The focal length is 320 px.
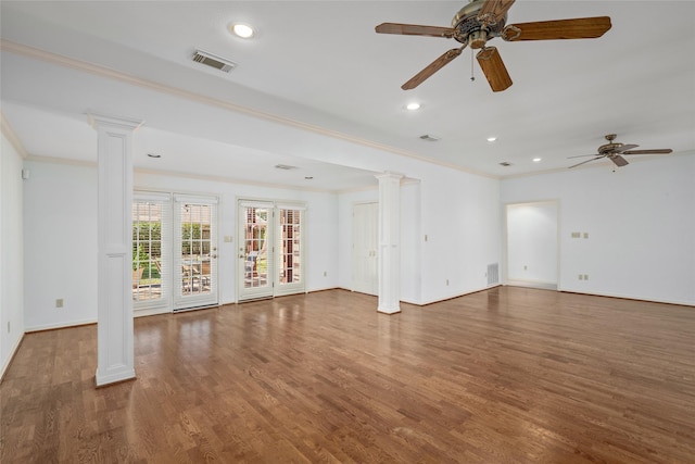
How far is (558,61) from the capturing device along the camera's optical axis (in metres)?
2.75

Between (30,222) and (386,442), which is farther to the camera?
(30,222)

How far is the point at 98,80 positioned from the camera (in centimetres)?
271

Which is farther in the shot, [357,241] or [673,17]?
[357,241]

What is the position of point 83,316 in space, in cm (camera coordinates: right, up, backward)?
(-407, -130, -493)

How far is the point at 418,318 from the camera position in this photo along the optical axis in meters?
5.17

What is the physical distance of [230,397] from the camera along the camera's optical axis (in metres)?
2.76

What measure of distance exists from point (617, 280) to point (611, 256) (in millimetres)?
491

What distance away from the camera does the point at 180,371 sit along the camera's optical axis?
3266mm

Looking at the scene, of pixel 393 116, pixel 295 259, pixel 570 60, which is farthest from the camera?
pixel 295 259

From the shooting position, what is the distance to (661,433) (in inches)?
87.7

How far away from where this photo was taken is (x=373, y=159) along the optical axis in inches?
195

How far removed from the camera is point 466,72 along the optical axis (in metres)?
2.89

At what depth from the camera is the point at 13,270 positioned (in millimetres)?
3701

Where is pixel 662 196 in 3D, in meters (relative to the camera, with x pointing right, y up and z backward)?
(5.97, 0.68, -6.06)

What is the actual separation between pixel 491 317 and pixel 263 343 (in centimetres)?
357

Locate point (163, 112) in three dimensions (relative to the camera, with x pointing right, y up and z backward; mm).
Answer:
(-1737, 1127, -3021)

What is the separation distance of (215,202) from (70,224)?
2.20 meters

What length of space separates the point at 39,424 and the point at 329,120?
384 centimetres

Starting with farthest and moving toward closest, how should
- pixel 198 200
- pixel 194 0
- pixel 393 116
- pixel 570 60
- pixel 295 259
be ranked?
pixel 295 259, pixel 198 200, pixel 393 116, pixel 570 60, pixel 194 0

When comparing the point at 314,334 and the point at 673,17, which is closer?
the point at 673,17

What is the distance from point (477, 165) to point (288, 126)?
15.0 feet

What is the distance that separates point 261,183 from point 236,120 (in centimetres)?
347
